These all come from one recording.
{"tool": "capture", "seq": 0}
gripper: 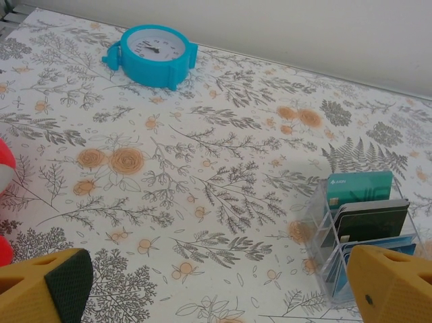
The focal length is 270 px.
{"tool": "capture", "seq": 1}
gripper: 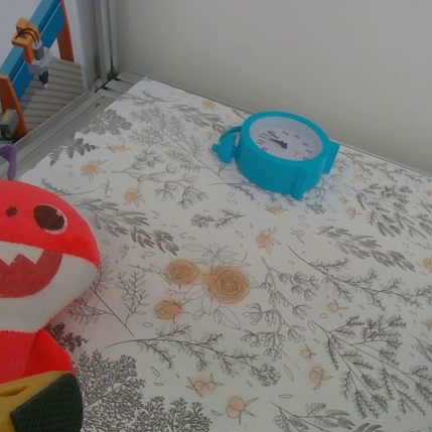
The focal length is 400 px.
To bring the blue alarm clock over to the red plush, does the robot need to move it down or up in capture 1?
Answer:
Down
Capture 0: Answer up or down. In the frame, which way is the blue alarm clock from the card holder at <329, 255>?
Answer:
Up
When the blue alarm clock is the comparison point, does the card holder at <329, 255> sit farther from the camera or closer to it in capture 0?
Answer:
Closer
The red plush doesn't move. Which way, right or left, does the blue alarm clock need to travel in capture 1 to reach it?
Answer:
Left
